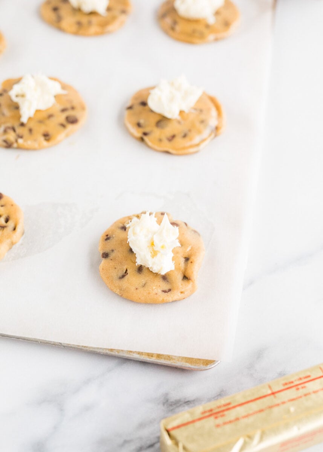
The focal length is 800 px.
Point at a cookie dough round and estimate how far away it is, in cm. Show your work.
Location: (142, 275)
Edges: (101, 262), (199, 268)
Size in pixels = sqrt((199 - 101)^2 + (268 - 262)^2) = 98 px
Actual size ≈ 5.3 cm
Depth = focal length * actual size / size in pixels = 800 * 5.3 / 98 = 43.3 cm
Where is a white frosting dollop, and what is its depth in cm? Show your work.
Location: (153, 242)
Edges: (141, 214), (166, 272)
Size in pixels = sqrt((166 - 141)^2 + (272 - 214)^2) = 63 px
Actual size ≈ 3.4 cm
Depth = focal length * actual size / size in pixels = 800 * 3.4 / 63 = 43.2 cm
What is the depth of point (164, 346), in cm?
41.1
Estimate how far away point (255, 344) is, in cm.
42.5
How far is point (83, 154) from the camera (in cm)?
50.1
